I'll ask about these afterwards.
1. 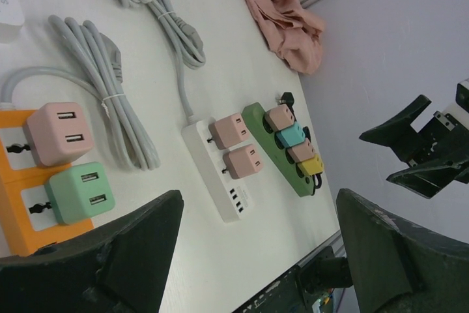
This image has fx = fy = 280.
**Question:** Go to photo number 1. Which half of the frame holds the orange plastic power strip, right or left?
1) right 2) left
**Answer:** 2)

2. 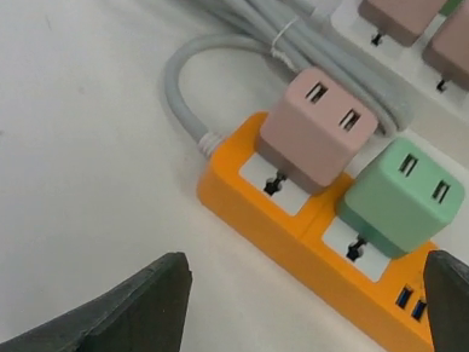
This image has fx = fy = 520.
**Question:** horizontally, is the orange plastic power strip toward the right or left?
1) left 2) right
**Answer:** 2)

